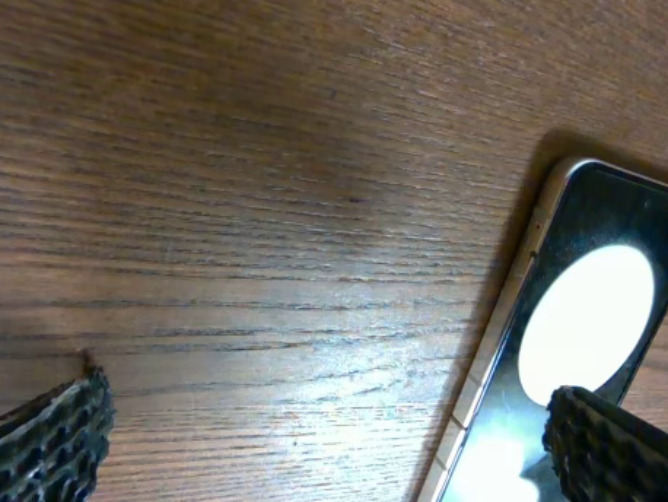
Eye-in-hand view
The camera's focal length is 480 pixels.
Along the direction of approach, how far does the phone lie ahead of the tips? A rough figure will do. Tell me briefly.
Something like 5 centimeters.
what in-plane offset gets the end effector aligned with the phone in the wrist cam view
A rough figure will do. Tell me briefly.
About 8 centimeters to the right and 2 centimeters up.
